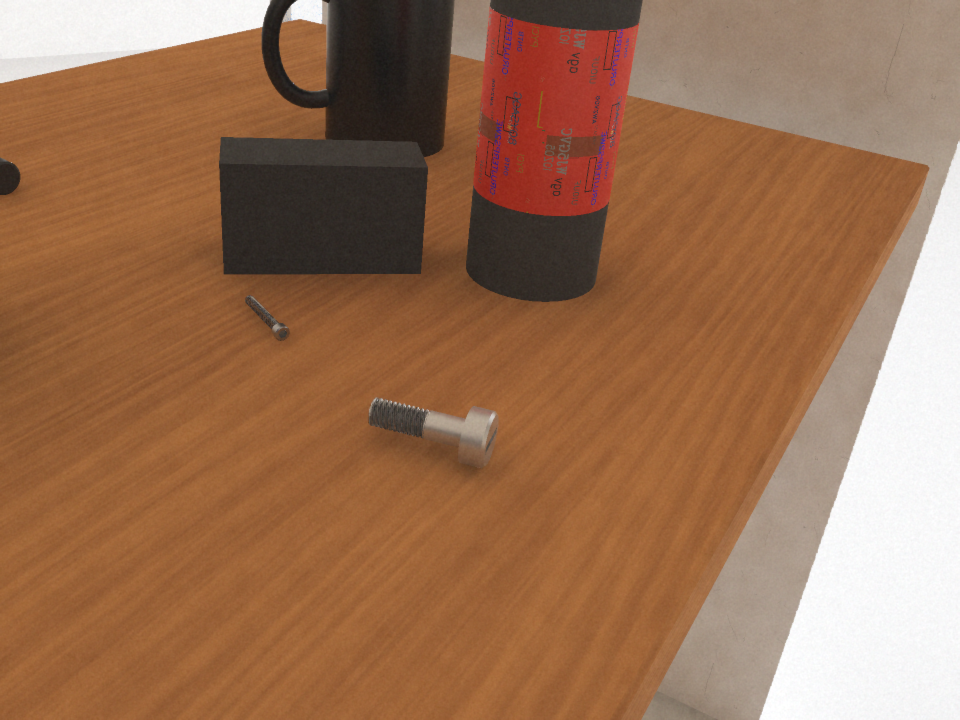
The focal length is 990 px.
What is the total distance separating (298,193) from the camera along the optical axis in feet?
1.36

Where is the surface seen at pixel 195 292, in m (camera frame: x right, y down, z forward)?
(-0.117, -0.028, 0.409)

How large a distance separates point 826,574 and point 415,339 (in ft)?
3.20

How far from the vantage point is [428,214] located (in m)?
0.50

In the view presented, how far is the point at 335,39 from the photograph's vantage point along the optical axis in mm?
548

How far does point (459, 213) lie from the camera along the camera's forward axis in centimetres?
50.9

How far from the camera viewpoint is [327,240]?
0.43 m

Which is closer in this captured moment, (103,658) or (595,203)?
(103,658)

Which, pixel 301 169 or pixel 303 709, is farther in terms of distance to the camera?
pixel 301 169

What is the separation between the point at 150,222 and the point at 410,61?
17.1 cm

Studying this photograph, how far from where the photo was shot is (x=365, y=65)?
54.3cm

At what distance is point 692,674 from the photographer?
999 mm

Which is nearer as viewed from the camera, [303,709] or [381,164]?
[303,709]

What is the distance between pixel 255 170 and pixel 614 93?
148 mm

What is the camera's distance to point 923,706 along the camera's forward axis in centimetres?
104.7

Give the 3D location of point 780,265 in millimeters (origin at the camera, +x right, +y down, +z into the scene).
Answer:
(148, -47, 490)

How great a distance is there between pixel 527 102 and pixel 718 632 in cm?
71.0
